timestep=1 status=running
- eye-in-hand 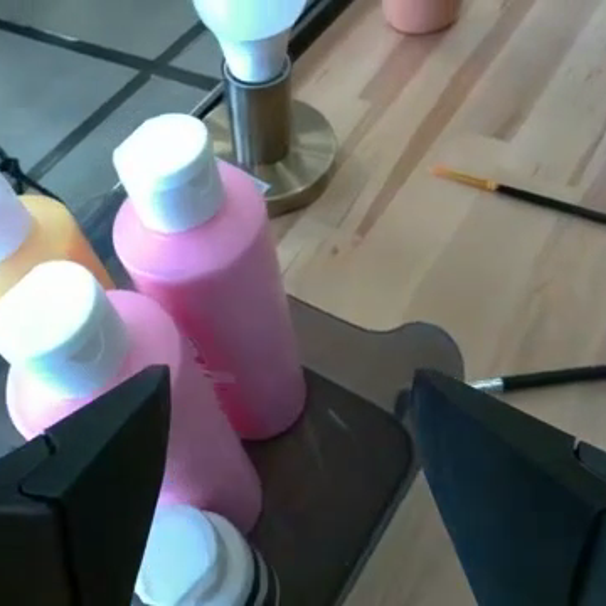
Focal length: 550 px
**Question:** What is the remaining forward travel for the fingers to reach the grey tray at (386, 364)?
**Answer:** 15.5 cm.

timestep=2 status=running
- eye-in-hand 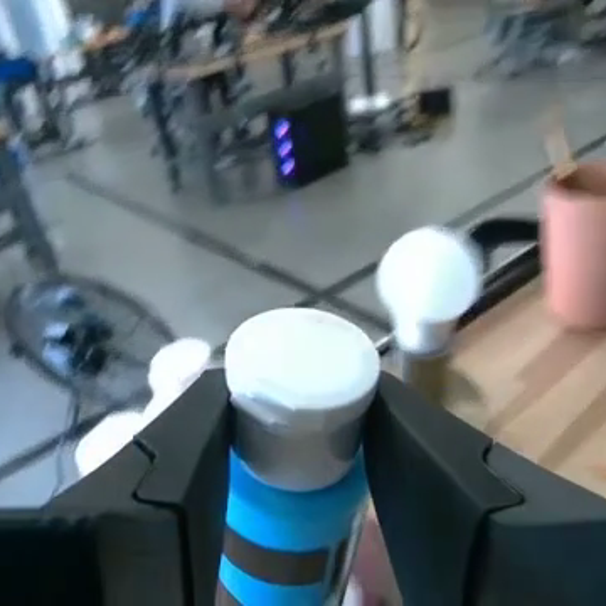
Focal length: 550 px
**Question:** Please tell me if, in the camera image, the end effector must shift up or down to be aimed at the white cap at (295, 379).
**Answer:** It's up.

